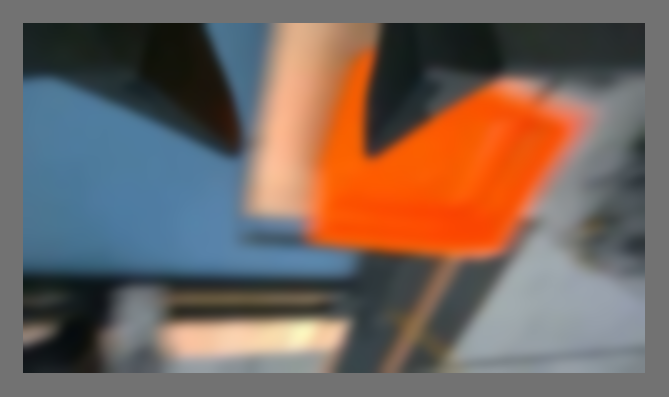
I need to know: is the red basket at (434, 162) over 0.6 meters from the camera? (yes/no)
No

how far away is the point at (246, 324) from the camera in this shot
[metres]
0.482 meters, roughly.

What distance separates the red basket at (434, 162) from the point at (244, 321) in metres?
I'd say 0.379 meters.

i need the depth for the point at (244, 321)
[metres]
Its depth is about 0.477 meters.

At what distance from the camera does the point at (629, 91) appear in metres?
Around 1.634 meters.

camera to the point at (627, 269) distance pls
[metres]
2.438 meters or so.

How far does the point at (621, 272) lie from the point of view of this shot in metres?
Around 2.441 meters.

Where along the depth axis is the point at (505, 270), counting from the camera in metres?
2.086 meters.

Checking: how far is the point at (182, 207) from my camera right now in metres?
Somewhere near 0.376 meters.

